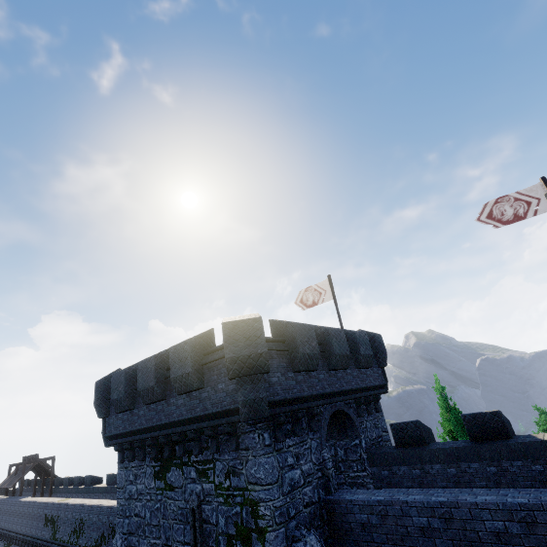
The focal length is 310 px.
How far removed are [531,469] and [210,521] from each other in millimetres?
10750

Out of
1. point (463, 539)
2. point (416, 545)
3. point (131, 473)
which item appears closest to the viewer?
point (463, 539)

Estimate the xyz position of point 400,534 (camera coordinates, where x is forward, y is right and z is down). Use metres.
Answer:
(9.00, 3.74, 7.77)

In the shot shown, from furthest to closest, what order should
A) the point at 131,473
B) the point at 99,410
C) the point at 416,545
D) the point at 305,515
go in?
the point at 99,410 → the point at 131,473 → the point at 305,515 → the point at 416,545

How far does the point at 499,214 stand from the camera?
46.2ft

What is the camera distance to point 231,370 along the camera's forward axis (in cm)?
988

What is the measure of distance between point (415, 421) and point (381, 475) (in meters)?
2.68

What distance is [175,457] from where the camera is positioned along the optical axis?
1211cm

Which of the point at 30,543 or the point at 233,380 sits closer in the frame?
the point at 233,380

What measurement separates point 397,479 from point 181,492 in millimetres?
8596

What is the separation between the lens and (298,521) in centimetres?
957

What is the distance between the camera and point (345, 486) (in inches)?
546

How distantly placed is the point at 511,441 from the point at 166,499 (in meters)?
12.8

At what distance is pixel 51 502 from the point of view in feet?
83.4

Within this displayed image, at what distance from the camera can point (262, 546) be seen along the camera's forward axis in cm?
879

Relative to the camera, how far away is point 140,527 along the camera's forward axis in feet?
41.6

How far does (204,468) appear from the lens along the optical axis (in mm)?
10937

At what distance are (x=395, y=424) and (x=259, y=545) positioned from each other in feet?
25.0

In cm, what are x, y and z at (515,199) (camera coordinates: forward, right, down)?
(1399, 1083, -323)

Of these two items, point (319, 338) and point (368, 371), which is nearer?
point (319, 338)

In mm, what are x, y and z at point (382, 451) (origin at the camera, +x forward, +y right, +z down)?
(13360, 4756, 7822)

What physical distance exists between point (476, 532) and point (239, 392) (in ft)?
23.7

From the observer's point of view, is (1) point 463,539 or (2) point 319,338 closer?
(1) point 463,539
